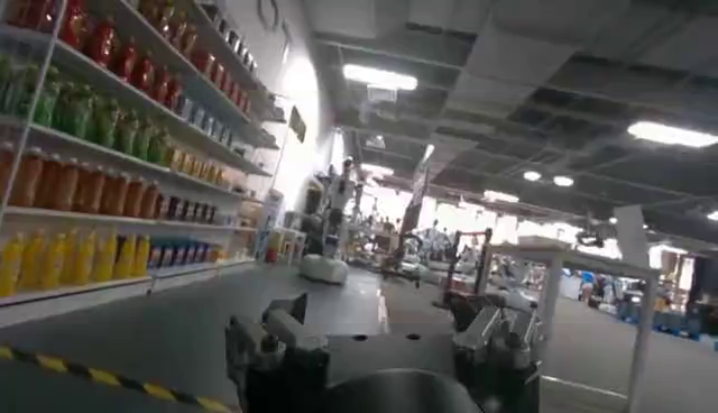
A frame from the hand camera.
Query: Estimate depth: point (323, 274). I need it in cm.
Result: 420.2 cm
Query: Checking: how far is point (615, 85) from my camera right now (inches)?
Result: 162.5 in
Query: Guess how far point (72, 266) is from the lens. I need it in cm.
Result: 159.5 cm
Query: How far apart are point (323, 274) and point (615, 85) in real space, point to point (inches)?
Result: 156.2 in
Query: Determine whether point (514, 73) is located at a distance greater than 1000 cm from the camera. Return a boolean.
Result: false
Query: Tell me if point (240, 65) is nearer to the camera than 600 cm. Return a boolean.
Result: true
